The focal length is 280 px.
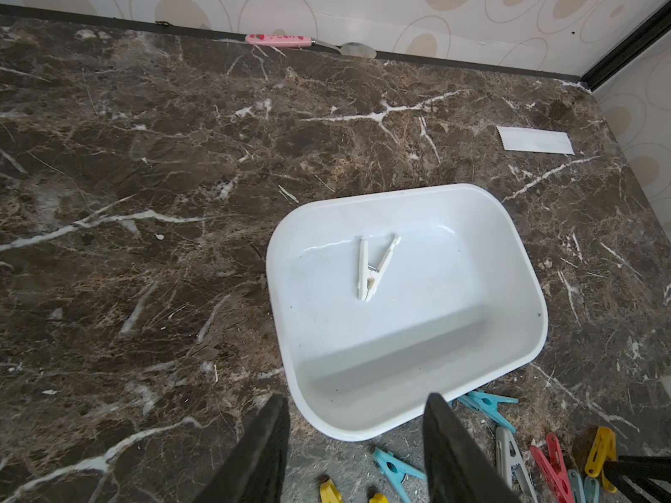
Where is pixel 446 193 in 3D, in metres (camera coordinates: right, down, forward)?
(0.108, -0.053, 0.266)

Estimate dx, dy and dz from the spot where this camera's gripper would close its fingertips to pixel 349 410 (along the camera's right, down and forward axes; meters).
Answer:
(0.005, 0.069, 0.132)

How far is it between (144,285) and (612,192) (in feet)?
2.174

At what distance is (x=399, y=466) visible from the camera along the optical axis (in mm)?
231

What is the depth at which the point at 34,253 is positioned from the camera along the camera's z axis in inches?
8.94

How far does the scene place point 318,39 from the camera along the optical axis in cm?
38.3

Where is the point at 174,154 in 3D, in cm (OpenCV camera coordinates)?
(-15.1, -8.5, 27.7)

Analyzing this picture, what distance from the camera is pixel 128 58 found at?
0.969 ft

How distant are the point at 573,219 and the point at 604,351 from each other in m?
0.174

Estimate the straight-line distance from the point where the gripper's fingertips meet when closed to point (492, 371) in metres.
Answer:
0.177

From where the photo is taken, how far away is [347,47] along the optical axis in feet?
1.289

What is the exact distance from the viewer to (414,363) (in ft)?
0.880

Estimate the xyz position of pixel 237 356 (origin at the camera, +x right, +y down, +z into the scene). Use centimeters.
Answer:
(-8.0, 8.1, 23.8)

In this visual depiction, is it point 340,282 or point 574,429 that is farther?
point 574,429

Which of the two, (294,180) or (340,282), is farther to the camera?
(294,180)

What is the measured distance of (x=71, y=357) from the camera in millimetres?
214

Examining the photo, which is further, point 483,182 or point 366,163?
point 483,182

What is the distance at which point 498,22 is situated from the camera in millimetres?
430

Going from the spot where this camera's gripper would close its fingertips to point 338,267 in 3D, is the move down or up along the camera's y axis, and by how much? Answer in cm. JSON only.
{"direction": "up", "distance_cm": 3.6}

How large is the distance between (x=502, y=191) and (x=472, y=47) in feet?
0.851

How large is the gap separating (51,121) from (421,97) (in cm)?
40.1

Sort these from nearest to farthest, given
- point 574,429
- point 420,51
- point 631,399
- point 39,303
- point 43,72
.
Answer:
point 39,303 < point 43,72 < point 574,429 < point 631,399 < point 420,51

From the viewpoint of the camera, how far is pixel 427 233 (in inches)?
12.45

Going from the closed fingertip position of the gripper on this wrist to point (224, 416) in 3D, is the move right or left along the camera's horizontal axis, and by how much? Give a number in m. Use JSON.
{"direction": "left", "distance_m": 0.091}

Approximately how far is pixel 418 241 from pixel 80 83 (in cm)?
35.5

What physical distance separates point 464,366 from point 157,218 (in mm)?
303

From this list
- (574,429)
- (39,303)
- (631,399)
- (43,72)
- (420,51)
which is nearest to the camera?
(39,303)
